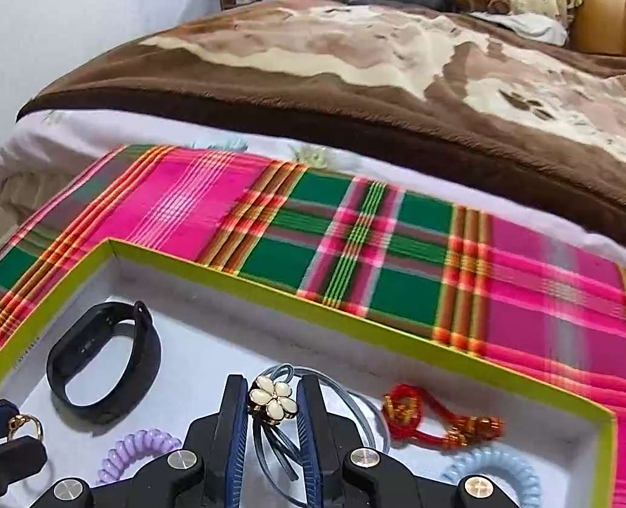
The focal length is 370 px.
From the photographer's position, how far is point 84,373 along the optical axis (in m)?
0.161

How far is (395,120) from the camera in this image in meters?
0.379

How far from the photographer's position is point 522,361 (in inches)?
6.70

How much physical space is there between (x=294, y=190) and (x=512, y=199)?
228mm

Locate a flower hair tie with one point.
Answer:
(271, 400)

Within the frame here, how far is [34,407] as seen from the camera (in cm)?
14.4

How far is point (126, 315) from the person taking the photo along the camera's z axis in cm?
17.5

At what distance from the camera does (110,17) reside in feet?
4.096

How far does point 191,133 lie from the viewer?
17.24 inches

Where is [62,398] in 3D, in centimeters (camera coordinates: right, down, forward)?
(-11.7, 6.7, 13.7)

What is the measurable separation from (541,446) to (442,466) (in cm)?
5.2

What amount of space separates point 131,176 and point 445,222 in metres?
0.253

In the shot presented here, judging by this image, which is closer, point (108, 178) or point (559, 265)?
point (559, 265)

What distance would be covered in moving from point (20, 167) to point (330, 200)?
1.932 feet

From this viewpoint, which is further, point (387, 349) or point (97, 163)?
point (97, 163)

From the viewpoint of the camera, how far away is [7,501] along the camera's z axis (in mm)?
104

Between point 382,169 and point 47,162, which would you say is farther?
point 47,162

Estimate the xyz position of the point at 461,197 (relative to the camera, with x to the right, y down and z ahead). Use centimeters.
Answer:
(14.6, -5.7, 34.3)
